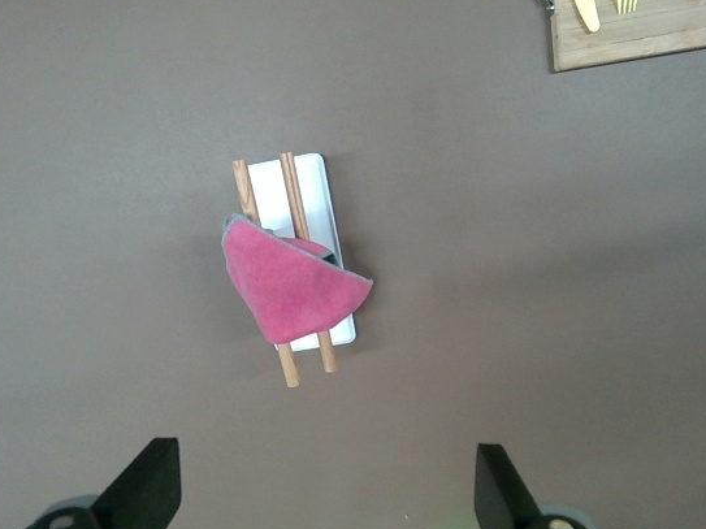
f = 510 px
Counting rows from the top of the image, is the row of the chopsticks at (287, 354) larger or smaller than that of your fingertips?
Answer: Smaller
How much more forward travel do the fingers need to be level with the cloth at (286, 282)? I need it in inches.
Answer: 13.3 in
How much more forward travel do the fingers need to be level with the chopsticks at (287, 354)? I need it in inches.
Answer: 14.2 in
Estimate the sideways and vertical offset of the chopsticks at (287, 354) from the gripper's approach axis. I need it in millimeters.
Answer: Left 66 mm, down 46 mm
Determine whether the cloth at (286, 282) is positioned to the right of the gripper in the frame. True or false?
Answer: False
